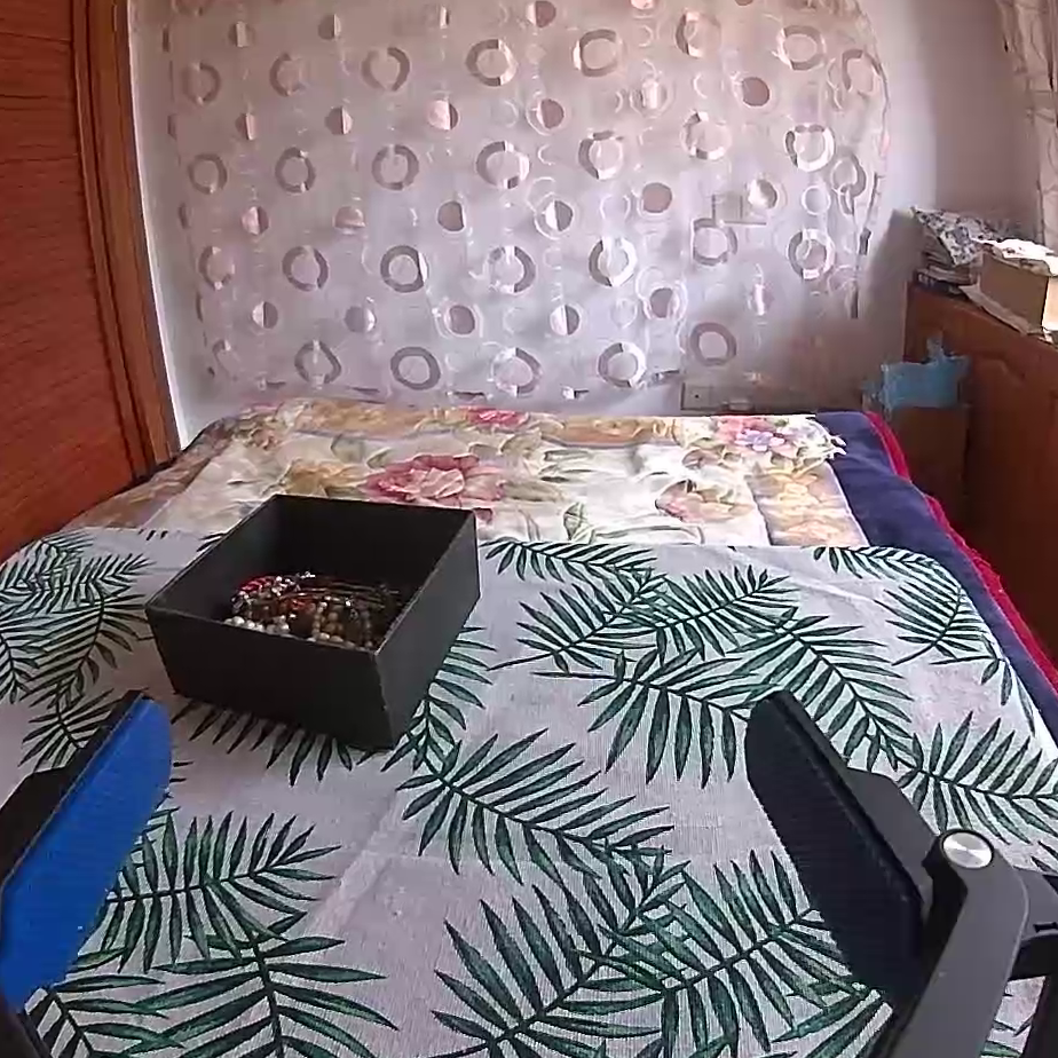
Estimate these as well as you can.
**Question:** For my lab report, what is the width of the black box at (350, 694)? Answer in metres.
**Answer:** Close to 0.155 metres.

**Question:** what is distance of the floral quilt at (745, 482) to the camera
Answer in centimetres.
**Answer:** 117.0 centimetres.

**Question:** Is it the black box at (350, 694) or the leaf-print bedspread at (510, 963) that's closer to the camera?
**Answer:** Should be the leaf-print bedspread.

